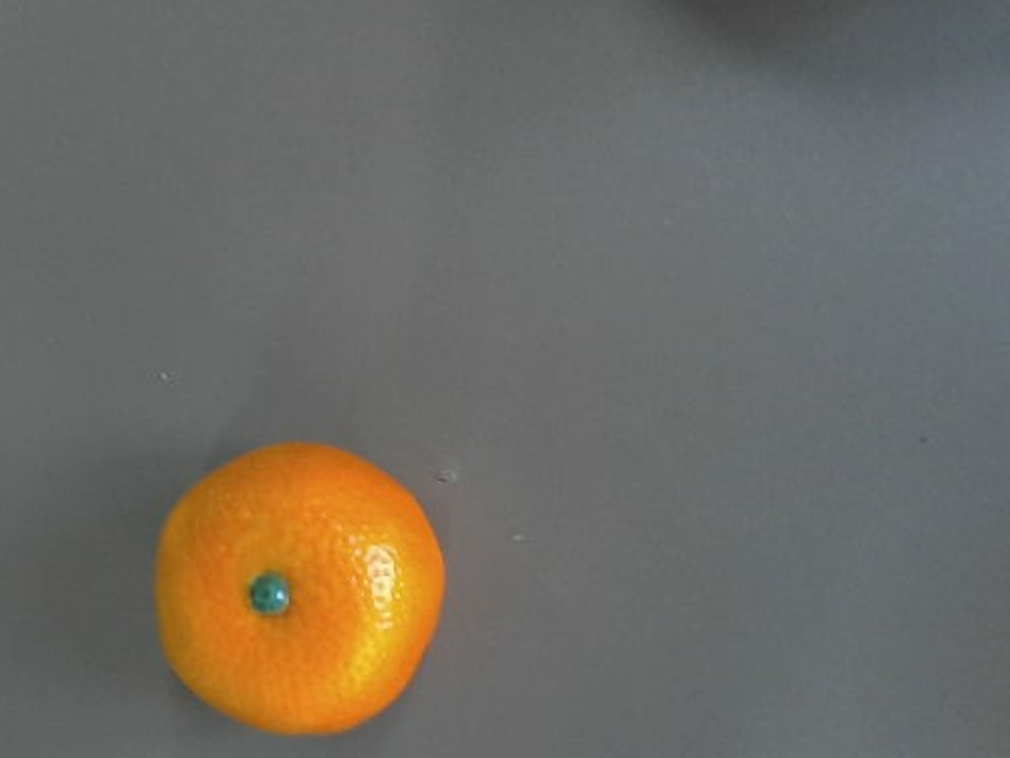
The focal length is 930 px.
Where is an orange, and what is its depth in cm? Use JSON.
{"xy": [301, 560], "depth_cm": 21.3}
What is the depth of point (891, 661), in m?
0.25
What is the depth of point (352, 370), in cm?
27.0
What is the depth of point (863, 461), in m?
0.25
